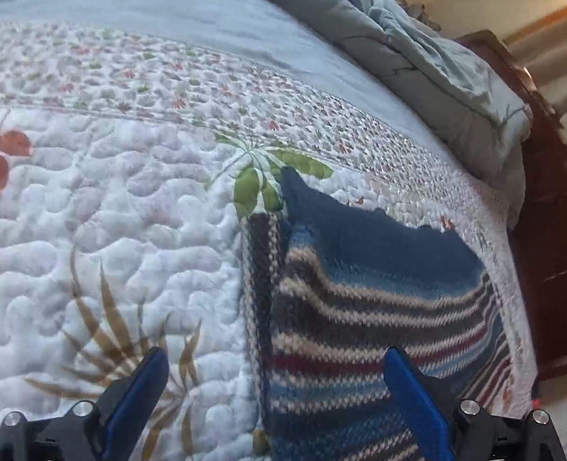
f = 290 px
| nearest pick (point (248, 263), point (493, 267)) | Point (248, 263) |
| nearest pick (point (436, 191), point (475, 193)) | Point (436, 191) |
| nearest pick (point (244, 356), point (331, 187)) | Point (244, 356) |
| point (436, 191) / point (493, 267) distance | 30.0cm |
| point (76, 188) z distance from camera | 12.5cm |
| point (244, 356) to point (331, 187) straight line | 18.6cm |
